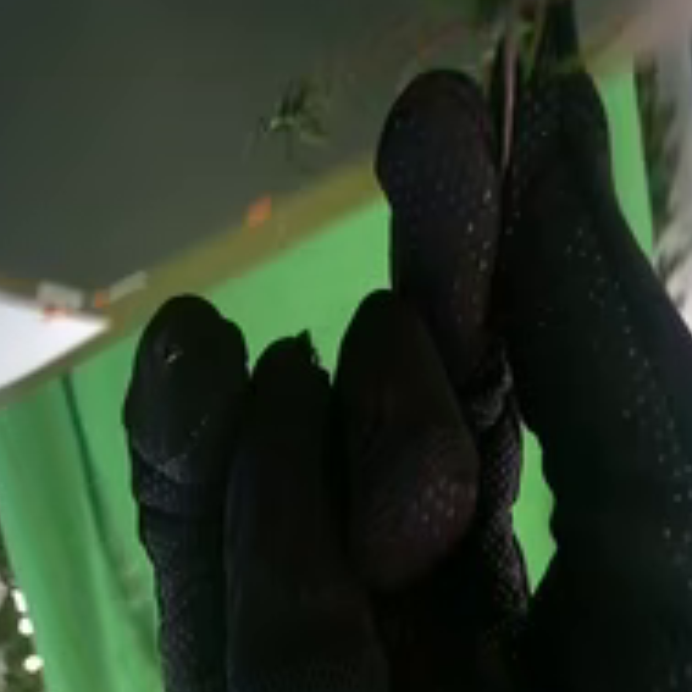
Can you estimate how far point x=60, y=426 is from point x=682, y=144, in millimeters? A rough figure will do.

About 3129 mm, straight-line.

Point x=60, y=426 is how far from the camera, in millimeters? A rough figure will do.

Maybe 1188 mm.

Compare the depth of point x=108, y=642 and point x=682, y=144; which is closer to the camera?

Point x=108, y=642 is closer to the camera.

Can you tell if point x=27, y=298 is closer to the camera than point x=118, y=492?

Yes

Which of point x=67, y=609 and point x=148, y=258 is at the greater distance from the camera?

Point x=67, y=609.

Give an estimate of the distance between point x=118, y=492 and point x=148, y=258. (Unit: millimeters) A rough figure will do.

They're about 1085 mm apart.

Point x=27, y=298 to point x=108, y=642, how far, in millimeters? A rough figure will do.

That's roughly 1182 mm.

